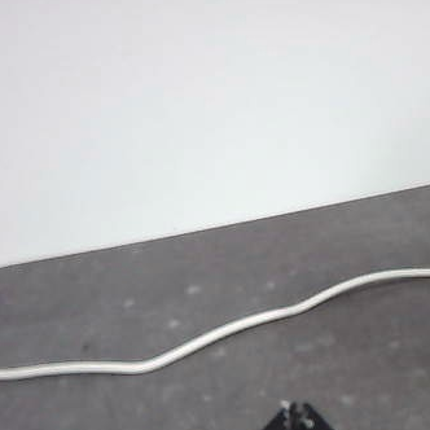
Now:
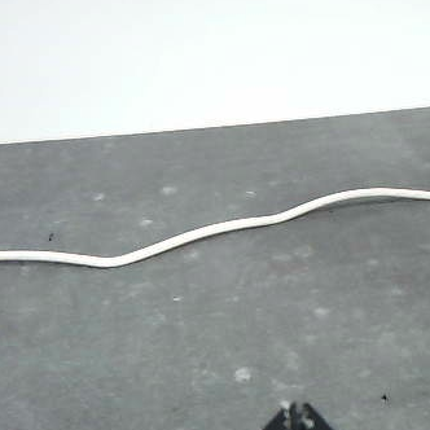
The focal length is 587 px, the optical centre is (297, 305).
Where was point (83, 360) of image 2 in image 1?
out of view
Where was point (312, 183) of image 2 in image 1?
[329, 270]
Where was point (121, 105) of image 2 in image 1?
[144, 214]
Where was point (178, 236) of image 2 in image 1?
[204, 335]
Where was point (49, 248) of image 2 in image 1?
[84, 358]
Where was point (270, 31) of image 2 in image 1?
[277, 133]
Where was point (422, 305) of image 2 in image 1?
out of view
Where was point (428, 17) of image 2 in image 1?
[423, 104]
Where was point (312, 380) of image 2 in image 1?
out of view
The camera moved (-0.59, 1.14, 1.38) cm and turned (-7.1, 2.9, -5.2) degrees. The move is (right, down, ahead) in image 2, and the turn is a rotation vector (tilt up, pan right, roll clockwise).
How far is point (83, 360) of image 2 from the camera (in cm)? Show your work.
In image 1: out of view, so can't triangulate
Estimated depth ≈ 34.5 cm
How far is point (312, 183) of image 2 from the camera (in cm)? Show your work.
In image 1: (329, 270)
Lens distortion: small
Without the rotation = (329, 270) rotated by (7.1, -2.9, 5.2) degrees = (306, 198)
Disparity in y = 198 - 183 = 15 px
Pixels from centre = 198 - 305 = -107 px
Depth = (focal length × move down - pixels from centre × move ahead) / disparity = (587 × 1.14 - (-107) × 1.38) / 15 = (669.18 - (-147.66)) / 15 = 816.84 / 15 = 54.5 cm
